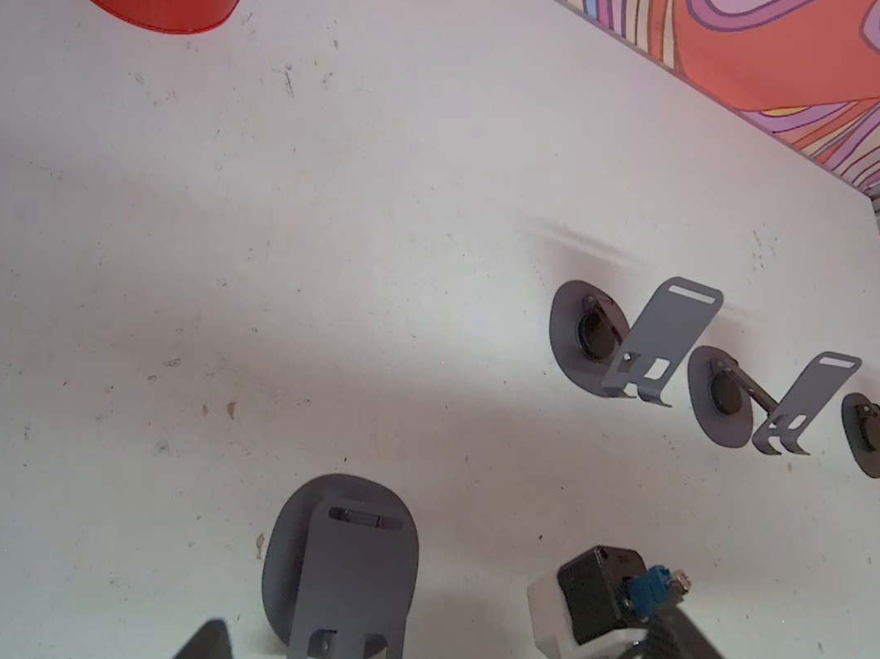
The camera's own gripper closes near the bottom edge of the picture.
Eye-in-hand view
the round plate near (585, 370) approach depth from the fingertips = 28.9 cm
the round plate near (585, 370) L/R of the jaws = right
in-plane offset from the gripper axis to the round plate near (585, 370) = right: 12.1 cm, then down: 11.3 cm
